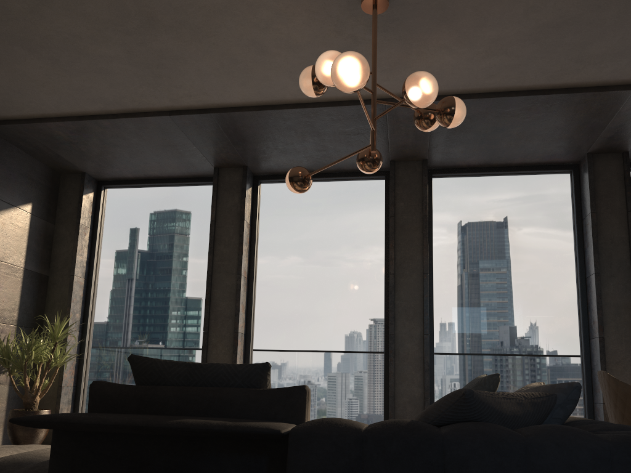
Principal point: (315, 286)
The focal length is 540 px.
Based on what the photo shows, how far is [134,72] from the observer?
13.9ft

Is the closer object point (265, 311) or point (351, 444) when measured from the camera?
point (351, 444)

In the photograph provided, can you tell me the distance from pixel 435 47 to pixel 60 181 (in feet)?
14.9

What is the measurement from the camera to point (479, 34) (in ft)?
12.1

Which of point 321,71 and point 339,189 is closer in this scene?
point 321,71

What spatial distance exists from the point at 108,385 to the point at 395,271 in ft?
12.8

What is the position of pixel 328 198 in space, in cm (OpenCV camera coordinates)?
(15, -97, 599)

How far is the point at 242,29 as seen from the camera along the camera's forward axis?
12.1 feet

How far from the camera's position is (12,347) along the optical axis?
5510 millimetres

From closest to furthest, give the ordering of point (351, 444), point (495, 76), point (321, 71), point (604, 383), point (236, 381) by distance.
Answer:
point (351, 444), point (236, 381), point (321, 71), point (604, 383), point (495, 76)

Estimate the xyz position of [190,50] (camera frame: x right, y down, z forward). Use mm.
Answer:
(-911, -1712, 3952)

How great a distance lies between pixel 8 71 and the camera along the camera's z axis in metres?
4.29

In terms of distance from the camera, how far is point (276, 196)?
6097 mm

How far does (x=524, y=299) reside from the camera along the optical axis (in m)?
5.46

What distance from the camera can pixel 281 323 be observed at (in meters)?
5.82

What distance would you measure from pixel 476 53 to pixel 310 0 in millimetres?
1280

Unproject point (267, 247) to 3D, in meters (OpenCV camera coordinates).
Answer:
(-0.53, -0.42, 6.00)

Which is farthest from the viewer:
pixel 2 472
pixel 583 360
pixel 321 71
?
pixel 583 360

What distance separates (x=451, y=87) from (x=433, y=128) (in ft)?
2.97

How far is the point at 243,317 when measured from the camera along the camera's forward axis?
573 centimetres

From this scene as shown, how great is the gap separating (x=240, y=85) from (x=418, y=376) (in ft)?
10.1

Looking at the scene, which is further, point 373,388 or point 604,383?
point 373,388

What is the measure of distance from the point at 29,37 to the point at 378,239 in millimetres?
3565
